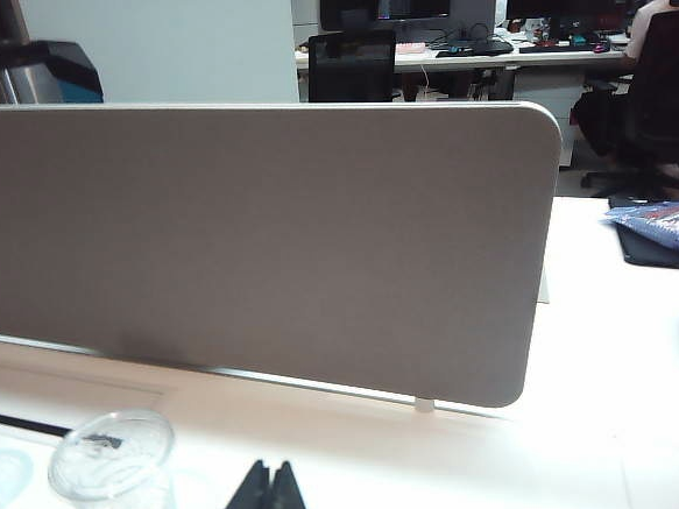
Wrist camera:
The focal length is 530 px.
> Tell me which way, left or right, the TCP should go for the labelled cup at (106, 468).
left
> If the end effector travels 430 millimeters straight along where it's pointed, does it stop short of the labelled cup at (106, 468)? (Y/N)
N.
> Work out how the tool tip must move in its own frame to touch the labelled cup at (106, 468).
165 millimeters left, 261 millimeters down, 210 millimeters forward.
